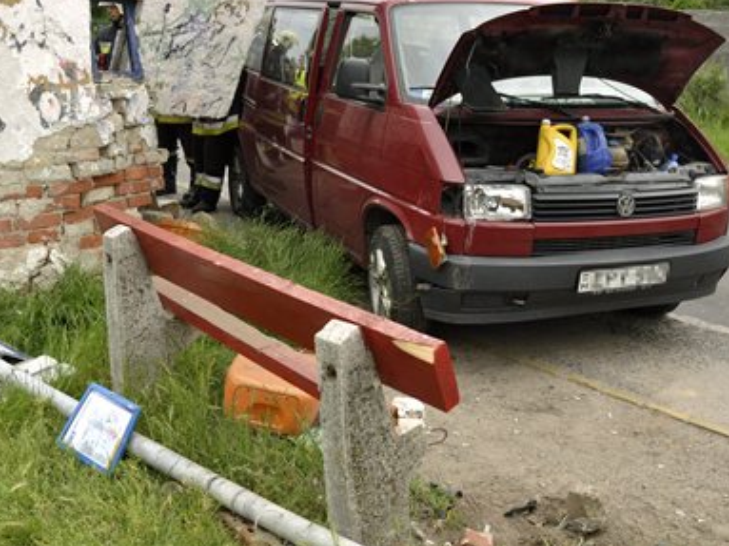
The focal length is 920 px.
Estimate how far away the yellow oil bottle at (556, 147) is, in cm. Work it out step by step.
Edges: (549, 119), (549, 175)
True span ≈ 29.7 cm
Span in pixels = 175 - 119 = 56 px
Distance from the camera = focal length × true span / span in pixels = 920 × 29.7 / 56 = 487.9 cm
